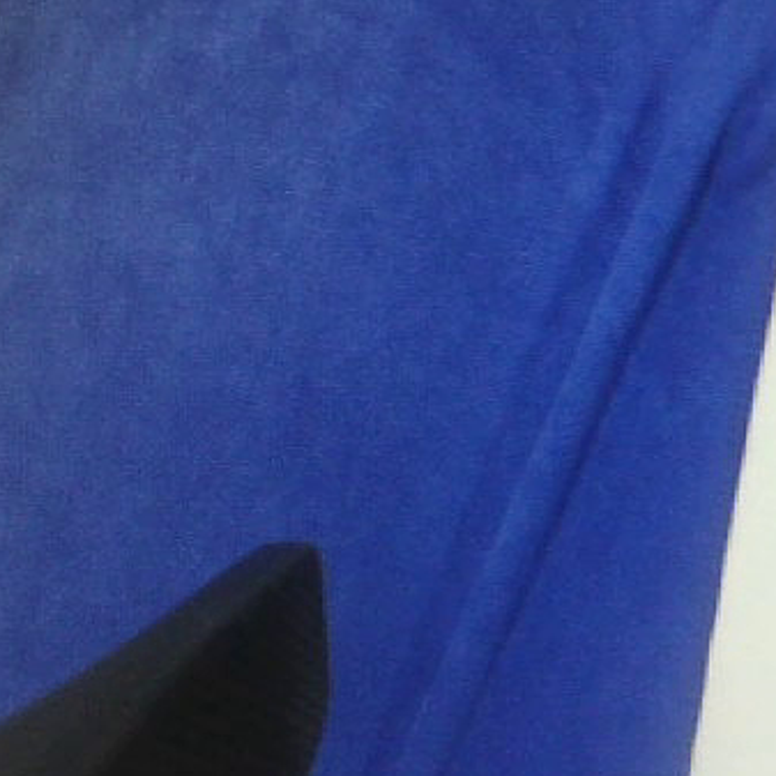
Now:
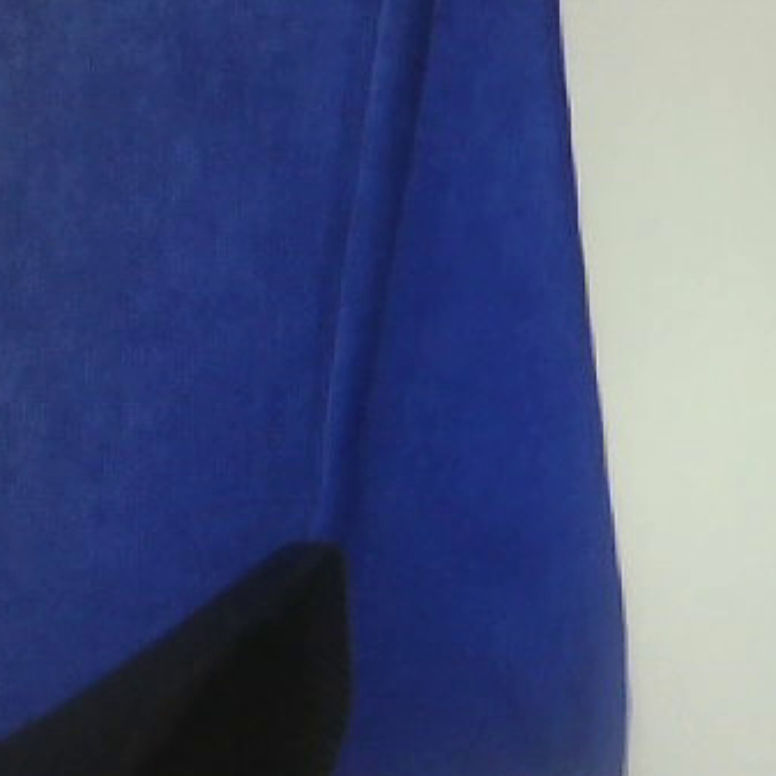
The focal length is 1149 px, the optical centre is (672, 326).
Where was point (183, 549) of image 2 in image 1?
out of view
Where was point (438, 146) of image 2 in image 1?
[564, 604]
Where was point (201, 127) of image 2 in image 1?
[297, 492]
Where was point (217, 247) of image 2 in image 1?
hidden
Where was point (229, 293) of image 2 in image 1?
hidden
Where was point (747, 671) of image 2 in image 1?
out of view
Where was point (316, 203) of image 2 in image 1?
[406, 624]
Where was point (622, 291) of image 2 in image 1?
out of view
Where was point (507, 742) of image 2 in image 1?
out of view
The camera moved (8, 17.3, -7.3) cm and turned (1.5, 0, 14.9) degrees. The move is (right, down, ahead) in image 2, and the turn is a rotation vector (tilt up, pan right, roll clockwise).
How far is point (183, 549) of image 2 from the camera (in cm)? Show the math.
In image 1: out of view, so can't triangulate
Estimated depth ≈ 44.3 cm
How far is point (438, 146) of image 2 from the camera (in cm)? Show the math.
In image 1: (564, 604)
Lens distortion: small
Without the rotation = (564, 604) rotated by (-1.5, 0, -14.9) degrees = (643, 654)
Disparity in y = 654 - 146 = 508 px
Pixels from centre = 654 - 326 = 328 px
Depth = (focal length × move down - pixels from centre × move ahead) / disparity = (1149 × 17.3 - 328 × (-7.3)) / 508 = (19877.7 - (-2394.4)) / 508 = 22272.1 / 508 = 43.8 cm
